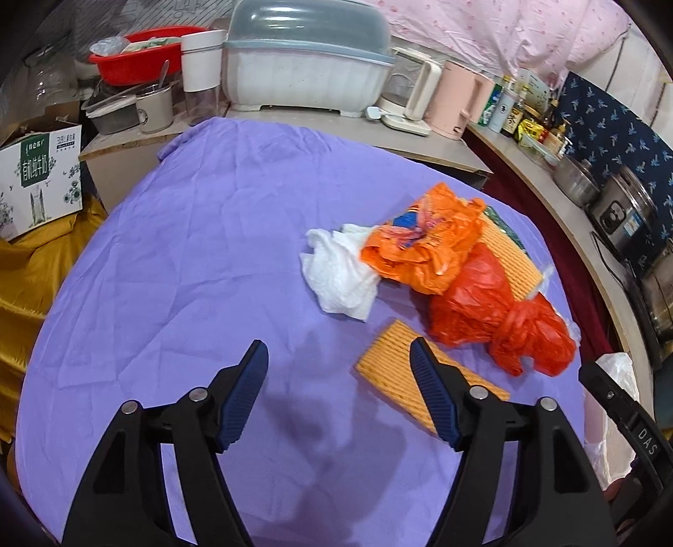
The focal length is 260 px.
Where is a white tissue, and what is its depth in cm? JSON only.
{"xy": [341, 274], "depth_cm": 19.5}
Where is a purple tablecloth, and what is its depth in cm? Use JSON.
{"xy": [189, 269], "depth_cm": 20.1}
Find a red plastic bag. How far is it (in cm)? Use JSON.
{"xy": [496, 320], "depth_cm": 19.1}
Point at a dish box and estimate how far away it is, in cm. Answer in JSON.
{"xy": [303, 72], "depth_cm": 42.2}
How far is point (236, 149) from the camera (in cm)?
32.0
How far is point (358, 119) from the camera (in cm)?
56.0
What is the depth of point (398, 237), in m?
0.217
